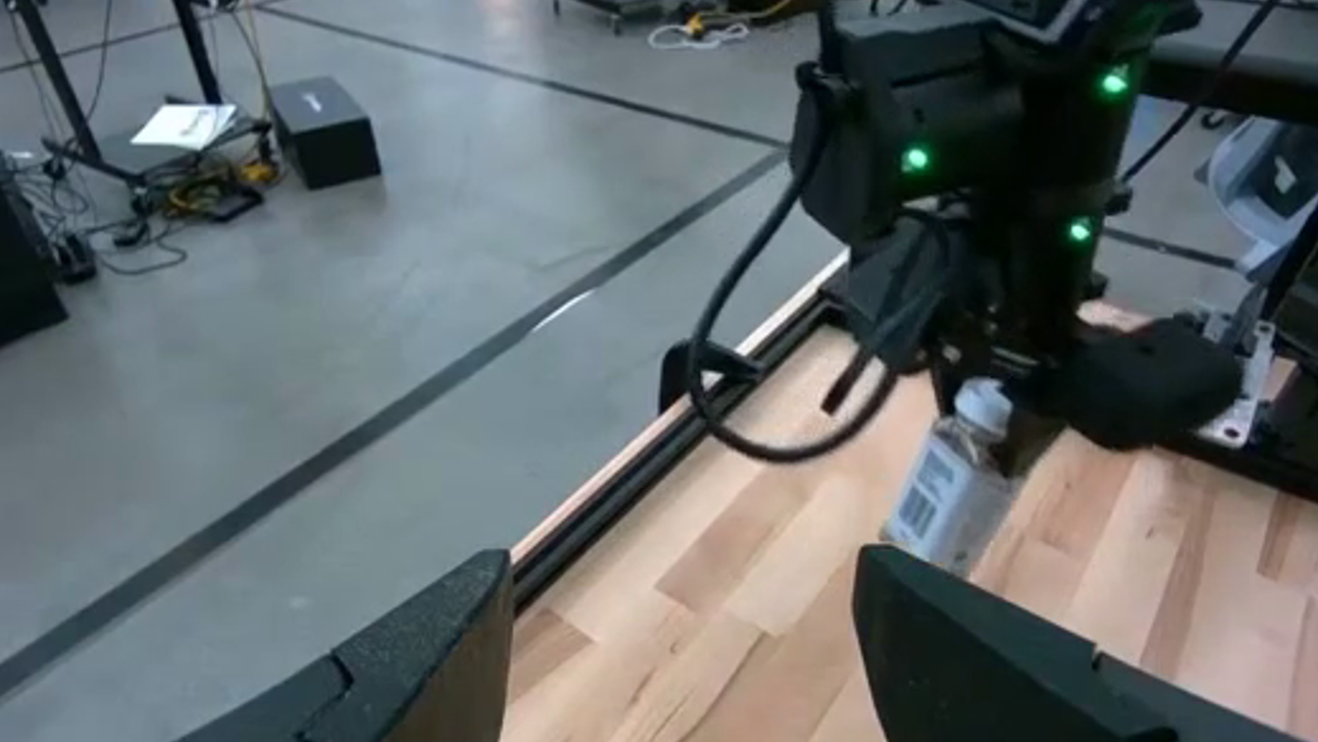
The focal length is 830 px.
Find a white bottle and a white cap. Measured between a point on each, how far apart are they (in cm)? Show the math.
White bottle: pixel (956, 496), depth ≈ 41.2 cm
White cap: pixel (978, 402), depth ≈ 38.2 cm
Offset in the image plane ≈ 4.6 cm
Depth offset = 41.2 - 38.2 = 3.0 cm
Straight-line distance = √(offset in the image plane² + depth offset²) = √(4.6² + 3.0²) = 5.5 cm
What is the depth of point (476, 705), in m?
0.09
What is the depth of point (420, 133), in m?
3.40
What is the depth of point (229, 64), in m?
3.89
